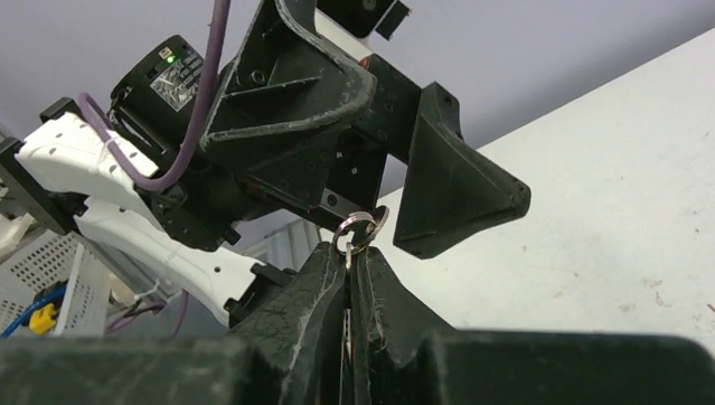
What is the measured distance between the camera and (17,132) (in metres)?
0.649

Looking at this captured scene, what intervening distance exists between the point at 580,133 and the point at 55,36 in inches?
28.09

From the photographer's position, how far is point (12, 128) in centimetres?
64.6

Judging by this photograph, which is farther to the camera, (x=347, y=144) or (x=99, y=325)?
(x=99, y=325)

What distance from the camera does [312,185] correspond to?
0.223m

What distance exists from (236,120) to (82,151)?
282 millimetres

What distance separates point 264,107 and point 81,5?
529mm

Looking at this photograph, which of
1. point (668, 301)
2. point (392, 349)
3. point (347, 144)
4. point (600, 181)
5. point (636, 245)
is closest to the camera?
point (392, 349)

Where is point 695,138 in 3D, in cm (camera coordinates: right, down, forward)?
(42.2, -8.0, 60.0)

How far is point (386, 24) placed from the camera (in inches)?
11.37

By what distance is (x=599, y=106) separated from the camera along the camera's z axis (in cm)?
72.2

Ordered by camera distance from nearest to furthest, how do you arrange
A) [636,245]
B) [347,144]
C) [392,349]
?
[392,349] < [347,144] < [636,245]

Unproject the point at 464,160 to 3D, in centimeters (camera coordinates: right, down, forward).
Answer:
(4.8, -1.9, 21.6)

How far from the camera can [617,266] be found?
516 millimetres

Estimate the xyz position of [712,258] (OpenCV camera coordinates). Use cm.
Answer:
(35.3, 5.6, 47.8)

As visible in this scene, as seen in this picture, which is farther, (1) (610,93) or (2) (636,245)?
(1) (610,93)

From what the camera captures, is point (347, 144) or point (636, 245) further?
point (636, 245)

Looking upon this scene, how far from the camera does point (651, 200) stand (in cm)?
56.0

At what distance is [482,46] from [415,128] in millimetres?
533

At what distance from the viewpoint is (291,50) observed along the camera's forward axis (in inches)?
8.23

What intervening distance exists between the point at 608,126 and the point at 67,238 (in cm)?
94.2

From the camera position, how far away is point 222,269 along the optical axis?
0.500 meters

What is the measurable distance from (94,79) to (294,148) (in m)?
0.579
